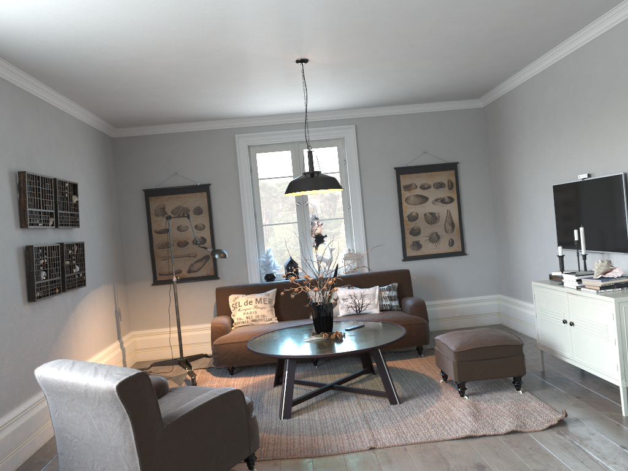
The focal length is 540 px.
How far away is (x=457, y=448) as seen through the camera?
3214 millimetres

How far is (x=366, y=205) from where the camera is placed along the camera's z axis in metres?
6.57

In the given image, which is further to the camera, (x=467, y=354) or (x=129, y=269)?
(x=129, y=269)

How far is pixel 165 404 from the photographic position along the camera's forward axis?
3200 mm

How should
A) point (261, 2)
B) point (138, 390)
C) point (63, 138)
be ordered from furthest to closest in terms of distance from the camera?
point (63, 138)
point (261, 2)
point (138, 390)

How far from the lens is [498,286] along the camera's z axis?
666 cm

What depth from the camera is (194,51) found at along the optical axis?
3.96 metres

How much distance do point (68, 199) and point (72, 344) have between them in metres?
1.26

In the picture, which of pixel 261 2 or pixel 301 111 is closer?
pixel 261 2

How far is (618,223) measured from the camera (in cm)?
412

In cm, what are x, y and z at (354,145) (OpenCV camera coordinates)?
(48, -104, 652)

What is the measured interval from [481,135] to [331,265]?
2.42m

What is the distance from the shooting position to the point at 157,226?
21.0 feet

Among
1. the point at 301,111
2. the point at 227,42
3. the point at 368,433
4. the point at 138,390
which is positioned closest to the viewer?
the point at 138,390

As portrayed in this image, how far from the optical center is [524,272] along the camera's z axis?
5.93 metres

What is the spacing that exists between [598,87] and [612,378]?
2237mm

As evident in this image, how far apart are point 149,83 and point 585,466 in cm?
419

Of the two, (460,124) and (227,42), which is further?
(460,124)

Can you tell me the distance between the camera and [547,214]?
5.28m

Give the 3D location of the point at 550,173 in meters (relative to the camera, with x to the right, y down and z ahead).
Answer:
(2.24, -0.56, 5.15)

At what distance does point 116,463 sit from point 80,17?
8.15 feet

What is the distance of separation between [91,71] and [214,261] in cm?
280

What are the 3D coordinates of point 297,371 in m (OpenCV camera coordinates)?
(-0.16, 1.34, 5.24)
